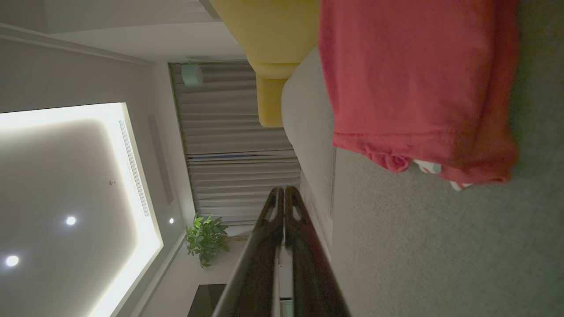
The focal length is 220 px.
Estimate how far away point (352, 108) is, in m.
0.18
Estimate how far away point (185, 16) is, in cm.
148.8
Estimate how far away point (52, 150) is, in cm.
172.6
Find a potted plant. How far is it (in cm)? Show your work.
Location: (206, 240)
Edges: (188, 252), (222, 224)
Span in pixels = √((222 − 188)² + (252 − 224)²) = 44 px
Real span ≈ 69.0 cm
Depth = focal length × real span / span in pixels = 220 × 69.0 / 44 = 345.0 cm
